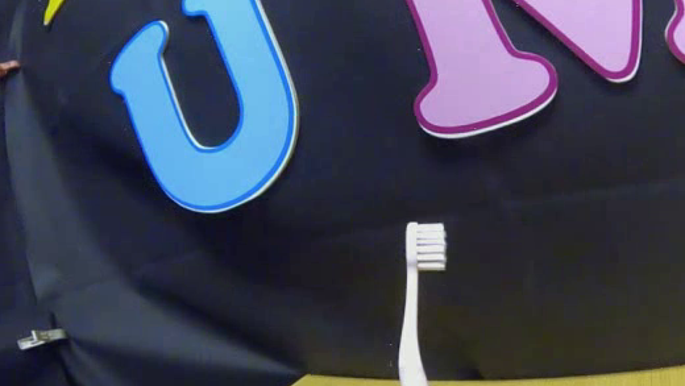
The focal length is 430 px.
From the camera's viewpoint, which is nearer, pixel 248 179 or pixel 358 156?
pixel 358 156

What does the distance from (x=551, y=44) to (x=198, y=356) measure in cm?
72.3

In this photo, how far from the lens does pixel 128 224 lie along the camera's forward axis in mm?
663

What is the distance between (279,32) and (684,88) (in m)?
0.373

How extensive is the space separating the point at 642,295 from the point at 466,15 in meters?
0.323

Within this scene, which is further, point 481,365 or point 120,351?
point 120,351

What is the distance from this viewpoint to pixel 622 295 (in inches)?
12.55

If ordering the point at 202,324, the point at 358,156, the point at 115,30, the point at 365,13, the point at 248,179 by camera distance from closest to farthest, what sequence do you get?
the point at 365,13
the point at 358,156
the point at 248,179
the point at 115,30
the point at 202,324

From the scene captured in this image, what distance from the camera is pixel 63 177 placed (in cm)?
75.3

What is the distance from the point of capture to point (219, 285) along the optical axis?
0.598 m

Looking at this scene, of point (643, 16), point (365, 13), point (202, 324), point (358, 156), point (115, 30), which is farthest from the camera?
point (202, 324)

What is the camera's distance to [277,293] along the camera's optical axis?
21.49 inches

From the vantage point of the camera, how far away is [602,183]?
11.78 inches

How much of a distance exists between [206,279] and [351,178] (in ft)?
1.073

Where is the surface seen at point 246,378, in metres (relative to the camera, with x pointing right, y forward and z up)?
(-0.172, 0.643, -0.349)

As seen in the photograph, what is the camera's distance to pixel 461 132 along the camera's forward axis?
34.7 cm

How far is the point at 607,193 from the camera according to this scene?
299 millimetres

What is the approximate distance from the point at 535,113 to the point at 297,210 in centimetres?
27.6

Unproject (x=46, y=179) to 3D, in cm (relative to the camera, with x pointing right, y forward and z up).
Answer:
(-65.2, 76.4, 5.7)

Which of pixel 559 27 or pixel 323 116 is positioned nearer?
pixel 559 27

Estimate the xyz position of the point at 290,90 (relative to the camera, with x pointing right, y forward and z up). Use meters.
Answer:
(-0.054, 0.419, 0.119)

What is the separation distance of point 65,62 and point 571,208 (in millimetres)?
871

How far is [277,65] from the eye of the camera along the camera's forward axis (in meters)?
0.417
